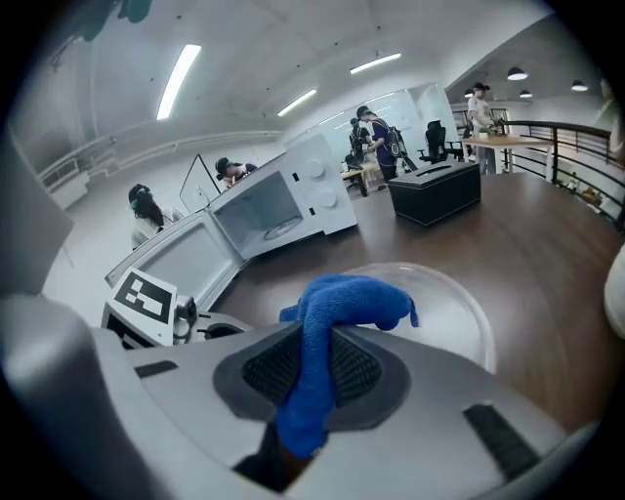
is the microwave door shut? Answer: no, the microwave door is open.
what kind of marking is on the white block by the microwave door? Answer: a black and white square marker pattern
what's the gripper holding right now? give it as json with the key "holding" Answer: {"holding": "blue cloth"}
Compute the norm of the vector from the cloth at (337, 312) to the point at (369, 280). Use m. Reply in plain English. Answer: About 0.034 metres apart.
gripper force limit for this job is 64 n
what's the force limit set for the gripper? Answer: the gripper force limit is 64 n.
